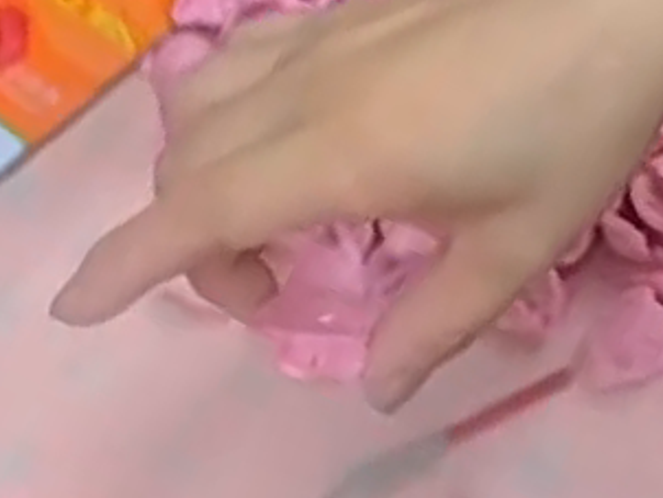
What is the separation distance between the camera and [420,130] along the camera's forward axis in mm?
283

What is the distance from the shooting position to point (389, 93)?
0.930 ft

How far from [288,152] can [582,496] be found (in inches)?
8.05

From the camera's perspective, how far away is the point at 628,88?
0.295 metres

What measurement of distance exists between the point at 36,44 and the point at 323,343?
26.9cm

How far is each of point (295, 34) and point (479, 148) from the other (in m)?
0.055

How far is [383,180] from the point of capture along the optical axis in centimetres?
28.1

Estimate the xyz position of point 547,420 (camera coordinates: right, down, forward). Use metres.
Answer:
(0.070, 0.056, 0.449)

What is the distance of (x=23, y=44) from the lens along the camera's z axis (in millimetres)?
540

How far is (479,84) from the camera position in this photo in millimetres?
289

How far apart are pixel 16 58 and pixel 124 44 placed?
0.044m

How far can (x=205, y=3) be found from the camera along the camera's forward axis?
539 mm

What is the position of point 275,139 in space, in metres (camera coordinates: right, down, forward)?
(-0.012, -0.023, 0.279)

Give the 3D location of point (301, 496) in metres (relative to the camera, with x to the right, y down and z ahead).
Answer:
(-0.010, 0.081, 0.446)

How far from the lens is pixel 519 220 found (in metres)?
0.296

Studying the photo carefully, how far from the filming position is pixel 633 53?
295mm
